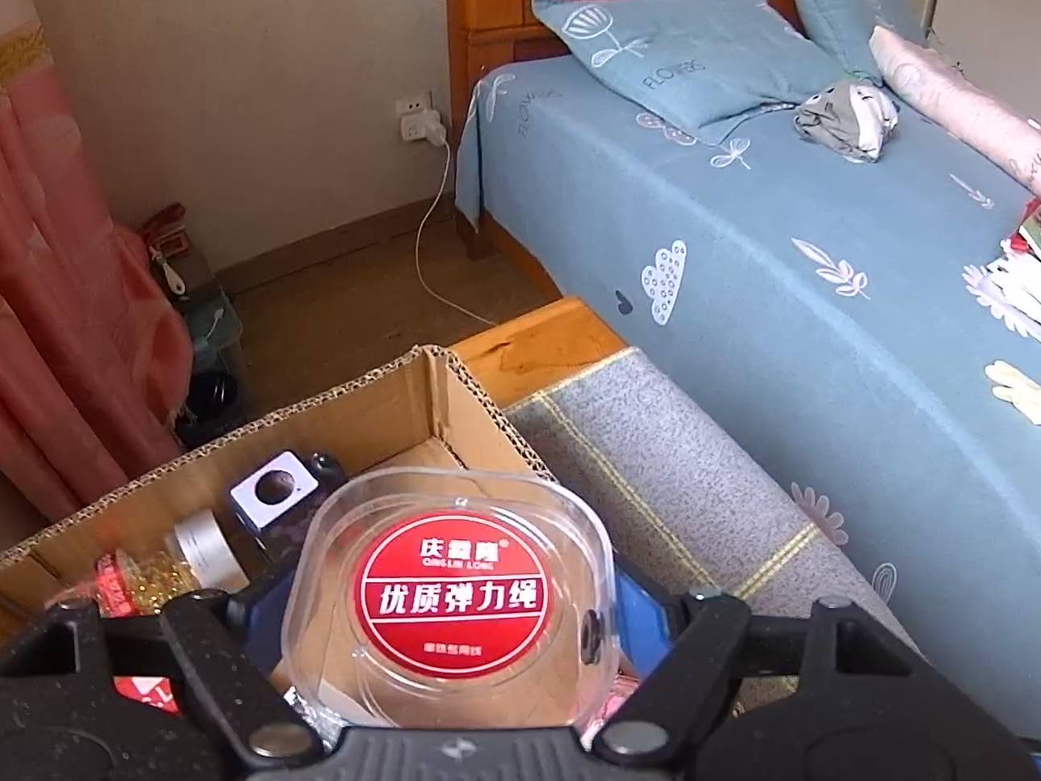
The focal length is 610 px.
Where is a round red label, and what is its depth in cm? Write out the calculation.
Location: (448, 590)
Edges: (355, 599), (549, 591)
Apparent span = √((549 − 355)² + (599 − 591)²) = 194 px
True span ≈ 3.9 cm
Depth = focal length × true span ÷ apparent span = 610 × 3.9 ÷ 194 = 12.3 cm
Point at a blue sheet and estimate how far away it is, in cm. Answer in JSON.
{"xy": [826, 323], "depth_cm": 55.3}
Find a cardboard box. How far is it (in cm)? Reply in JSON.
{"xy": [413, 411], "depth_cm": 29.3}
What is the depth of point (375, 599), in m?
0.12
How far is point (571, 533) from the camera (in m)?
0.13
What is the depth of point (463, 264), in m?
1.28
